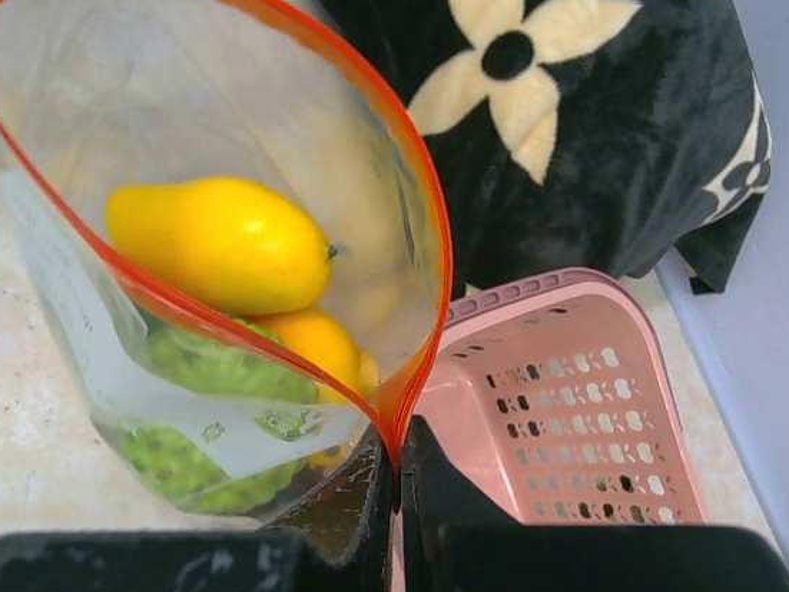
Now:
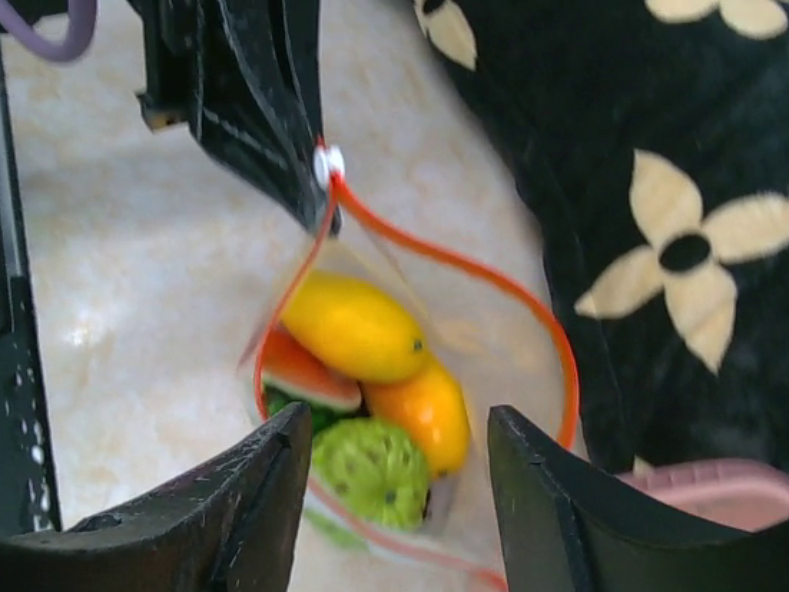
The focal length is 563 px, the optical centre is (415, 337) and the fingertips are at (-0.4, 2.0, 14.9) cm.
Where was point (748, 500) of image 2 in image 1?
[579, 303]
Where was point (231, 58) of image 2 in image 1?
out of view
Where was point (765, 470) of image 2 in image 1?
[596, 273]
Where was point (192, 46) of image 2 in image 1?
out of view
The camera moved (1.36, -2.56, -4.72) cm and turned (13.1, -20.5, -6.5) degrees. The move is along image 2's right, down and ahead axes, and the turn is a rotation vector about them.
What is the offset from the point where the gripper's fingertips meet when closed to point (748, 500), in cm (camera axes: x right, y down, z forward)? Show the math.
In image 1: (579, 303)
Lens distortion: small
Corrected for the turn = (579, 303) rotated by (-13.1, 20.5, 6.5) degrees = (837, 477)
Parallax in x = 837 - 748 = 89 px
Pixels from centre = 837 - 415 = 422 px
Depth = (focal length * move right - pixels from centre * move ahead) / parallax = (563 * 1.36 - 422 * (-4.72)) / 89 = (765.68 - (-1991.84)) / 89 = 2757.52 / 89 = 31.0 cm
Right of the camera: about 18.6 cm
Down from the camera: about 9.1 cm
Offset = (right, down, depth) - fingertips = (18.6, 9.1, 31.0) - (-0.4, 2.0, 14.9) = (19.0, 7.1, 16.1) cm
Is that point where the fingertips would close? no
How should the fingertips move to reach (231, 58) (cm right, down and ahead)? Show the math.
In image 1: out of view, so can't triangulate
Depth by eye: about 23.9 cm
Right of the camera: about -7.9 cm
Down from the camera: about -12.0 cm
Offset = (right, down, depth) - fingertips = (-7.9, -12.0, 23.9) - (-0.4, 2.0, 14.9) = (-7.5, -14.0, 9.0) cm
Is that point where the fingertips would close? no
